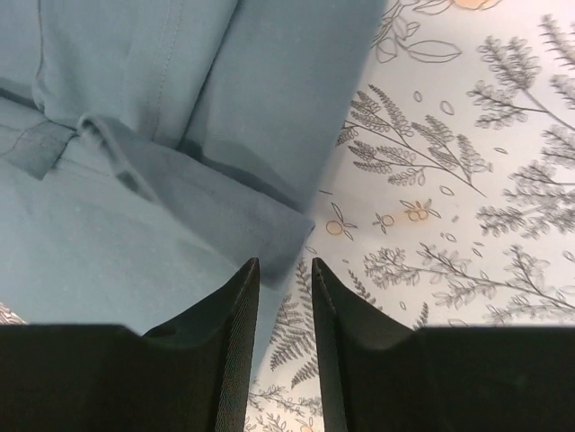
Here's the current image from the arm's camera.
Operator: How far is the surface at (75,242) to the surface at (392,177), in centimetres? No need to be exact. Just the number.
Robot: 20
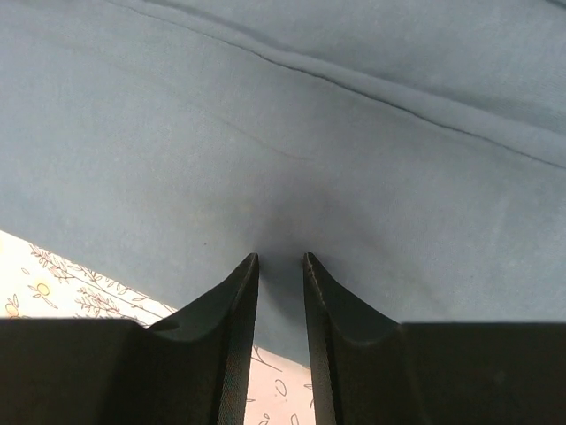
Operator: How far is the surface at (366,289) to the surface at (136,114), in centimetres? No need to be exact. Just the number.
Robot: 12
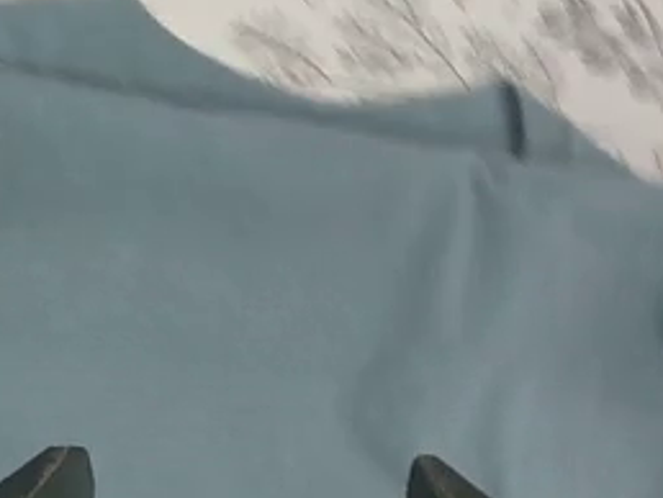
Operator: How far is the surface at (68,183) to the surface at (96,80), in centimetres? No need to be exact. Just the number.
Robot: 4
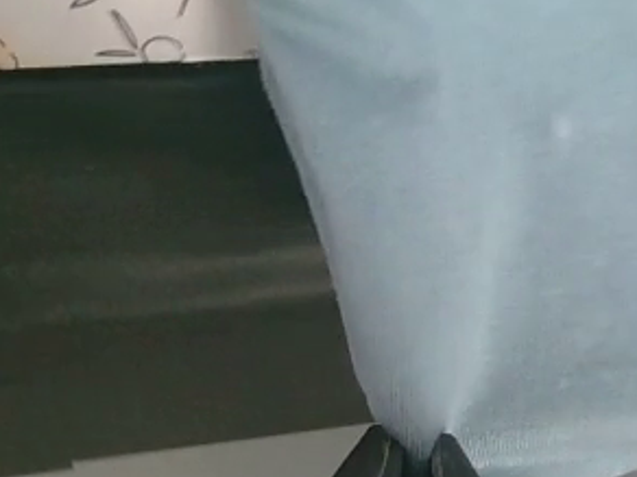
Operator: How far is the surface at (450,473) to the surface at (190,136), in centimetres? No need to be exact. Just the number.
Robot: 9
